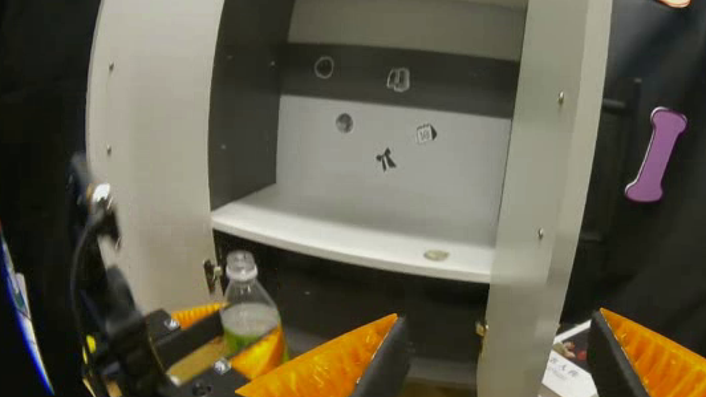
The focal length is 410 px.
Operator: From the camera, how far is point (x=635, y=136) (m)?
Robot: Somewhere near 0.892 m.
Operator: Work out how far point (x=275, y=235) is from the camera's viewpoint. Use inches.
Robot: Depth: 21.1 in.
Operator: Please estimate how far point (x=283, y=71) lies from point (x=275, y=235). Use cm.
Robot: Straight line: 40.2 cm.
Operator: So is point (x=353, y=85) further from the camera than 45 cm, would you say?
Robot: yes
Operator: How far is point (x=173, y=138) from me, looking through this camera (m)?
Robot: That's 0.514 m.
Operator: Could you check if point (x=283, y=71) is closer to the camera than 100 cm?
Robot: yes
